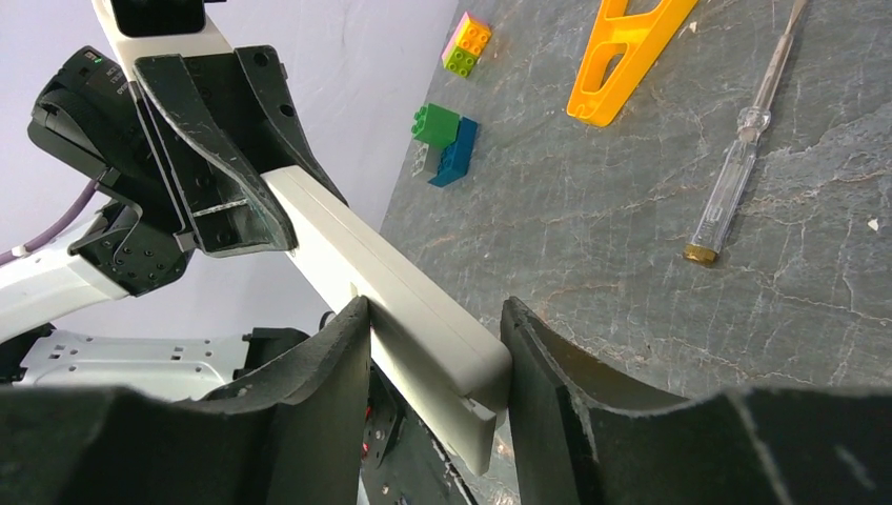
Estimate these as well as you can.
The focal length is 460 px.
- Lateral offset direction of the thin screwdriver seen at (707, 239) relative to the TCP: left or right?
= right
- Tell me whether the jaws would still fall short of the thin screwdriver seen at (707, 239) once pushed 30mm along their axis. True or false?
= True
